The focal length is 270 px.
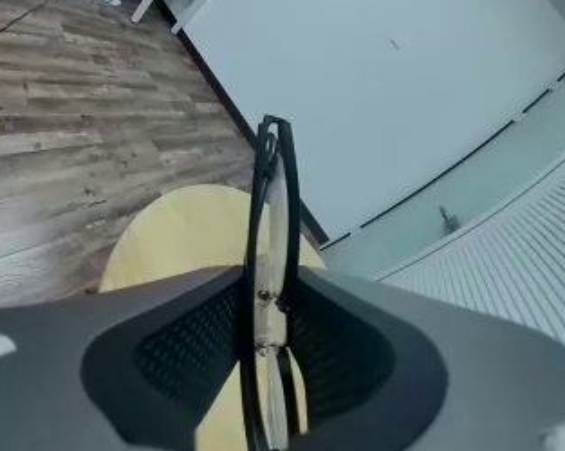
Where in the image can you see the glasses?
[268,275]

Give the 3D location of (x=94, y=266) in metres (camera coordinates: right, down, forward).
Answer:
(-0.708, 0.195, 0.956)

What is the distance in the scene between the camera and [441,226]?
116.6 cm

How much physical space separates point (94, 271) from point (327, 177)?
162.3 cm

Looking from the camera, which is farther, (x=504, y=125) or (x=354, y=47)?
(x=354, y=47)

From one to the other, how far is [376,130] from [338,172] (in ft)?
1.370

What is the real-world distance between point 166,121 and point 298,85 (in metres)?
1.036

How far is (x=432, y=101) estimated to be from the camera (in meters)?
1.549

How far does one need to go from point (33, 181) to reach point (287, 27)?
1.984m

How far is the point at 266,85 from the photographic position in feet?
6.550

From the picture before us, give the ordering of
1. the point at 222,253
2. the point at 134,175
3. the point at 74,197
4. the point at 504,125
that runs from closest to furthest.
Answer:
1. the point at 222,253
2. the point at 74,197
3. the point at 134,175
4. the point at 504,125

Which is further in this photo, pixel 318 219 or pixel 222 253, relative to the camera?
pixel 318 219

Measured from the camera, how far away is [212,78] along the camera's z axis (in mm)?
2145

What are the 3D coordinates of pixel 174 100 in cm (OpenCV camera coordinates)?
(-78.6, -86.0, 170.5)

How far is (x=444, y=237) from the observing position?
107.2cm

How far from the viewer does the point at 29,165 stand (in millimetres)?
841

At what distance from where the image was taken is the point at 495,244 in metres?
0.773

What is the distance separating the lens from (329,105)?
1853 mm
